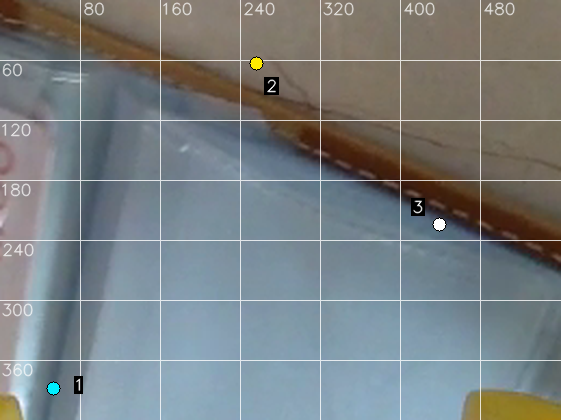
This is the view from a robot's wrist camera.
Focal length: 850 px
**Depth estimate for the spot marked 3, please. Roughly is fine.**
106 mm

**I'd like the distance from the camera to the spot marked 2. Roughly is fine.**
111 mm

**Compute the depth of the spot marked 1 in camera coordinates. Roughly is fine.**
134 mm

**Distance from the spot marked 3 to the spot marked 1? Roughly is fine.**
67 mm

